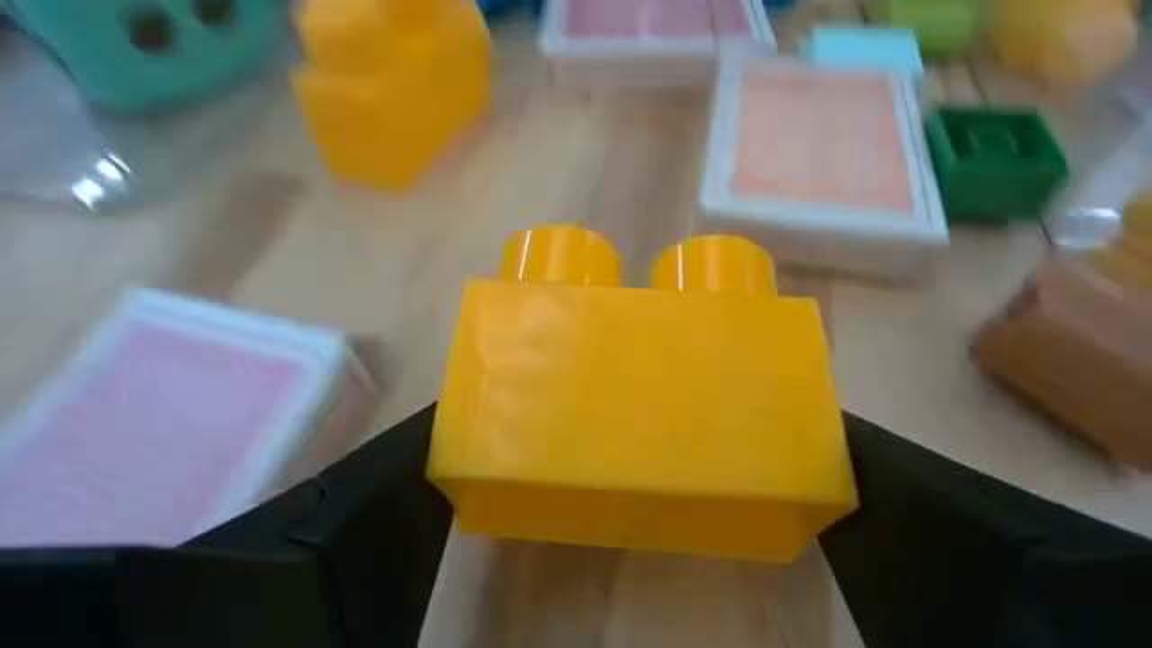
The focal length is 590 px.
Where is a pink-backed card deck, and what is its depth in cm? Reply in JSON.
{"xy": [614, 42], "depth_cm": 22.7}
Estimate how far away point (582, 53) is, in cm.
22.4
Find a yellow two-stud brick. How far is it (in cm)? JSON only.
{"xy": [638, 432], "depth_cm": 8.5}
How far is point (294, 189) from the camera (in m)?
0.208
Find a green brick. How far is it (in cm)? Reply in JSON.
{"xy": [998, 155], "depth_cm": 17.1}
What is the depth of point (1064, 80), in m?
0.214
